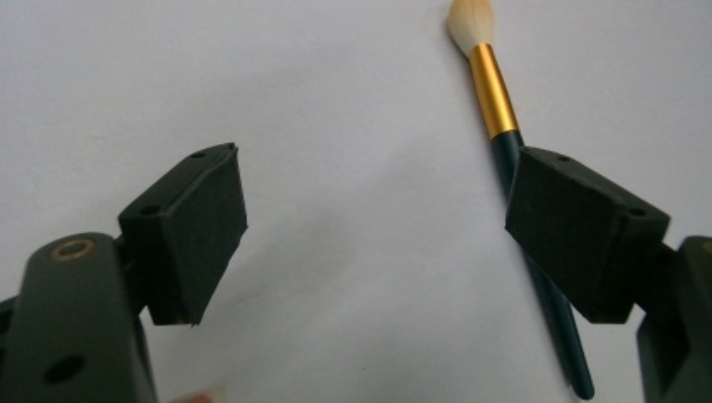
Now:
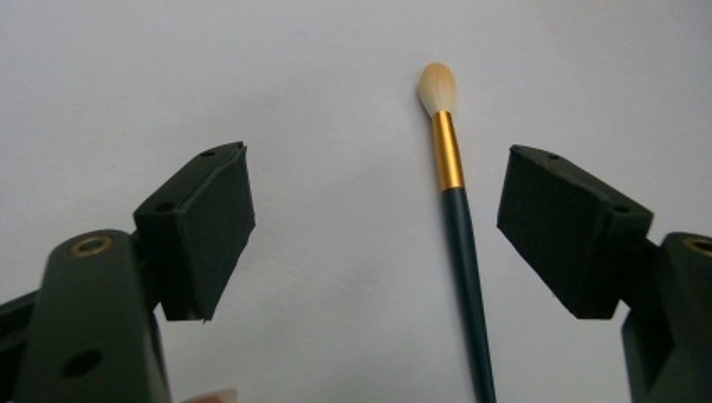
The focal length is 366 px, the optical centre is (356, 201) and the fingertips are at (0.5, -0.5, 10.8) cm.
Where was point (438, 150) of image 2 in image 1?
[481, 90]
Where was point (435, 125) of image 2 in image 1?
[474, 61]
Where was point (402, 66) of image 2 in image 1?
[424, 0]
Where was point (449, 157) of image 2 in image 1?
[495, 96]
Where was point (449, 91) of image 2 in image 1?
[487, 20]
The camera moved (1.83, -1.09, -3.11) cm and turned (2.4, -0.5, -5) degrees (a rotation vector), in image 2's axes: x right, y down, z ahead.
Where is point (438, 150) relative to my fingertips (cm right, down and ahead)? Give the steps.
Same point in image 1: (481, 90)
Lens distortion: small
Without the rotation = (481, 90) rotated by (-2.4, 0.5, 5) degrees = (492, 118)
Parallax in x = 492 - 438 = 54 px
Pixels from centre = 492 - 356 = 136 px
Depth = (focal length * move right - pixels from centre * move ahead) / parallax = (366 * 1.83 - 136 * (-3.11)) / 54 = (669.78 - (-422.96)) / 54 = 1092.74 / 54 = 20.2 cm
Right of the camera = (x - centre x) * depth / focal length = (438 - 356) * 20.2 / 366 = 4.5 cm
Down from the camera = (y - centre y) * depth / focal length = (150 - 201) * 20.2 / 366 = -2.8 cm
Offset = (right, down, depth) - fingertips = (4.5, -2.8, 20.2) - (0.5, -0.5, 10.8) = (4.0, -2.3, 9.4) cm
If I closed now, would that point be between the fingertips? no
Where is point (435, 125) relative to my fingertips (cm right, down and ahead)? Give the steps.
Same point in image 1: (474, 61)
Lens distortion: small
Without the rotation = (474, 61) rotated by (-2.4, 0.5, 5) degrees = (487, 89)
Parallax in x = 487 - 435 = 52 px
Pixels from centre = 487 - 356 = 131 px
Depth = (focal length * move right - pixels from centre * move ahead) / parallax = (366 * 1.83 - 131 * (-3.11)) / 52 = (669.78 - (-407.41)) / 52 = 1077.19 / 52 = 20.7 cm
Right of the camera = (x - centre x) * depth / focal length = (435 - 356) * 20.7 / 366 = 4.5 cm
Down from the camera = (y - centre y) * depth / focal length = (125 - 201) * 20.7 / 366 = -4.3 cm
Offset = (right, down, depth) - fingertips = (4.5, -4.3, 20.7) - (0.5, -0.5, 10.8) = (4.0, -3.8, 9.9) cm
If I closed now, would that point be between the fingertips? no
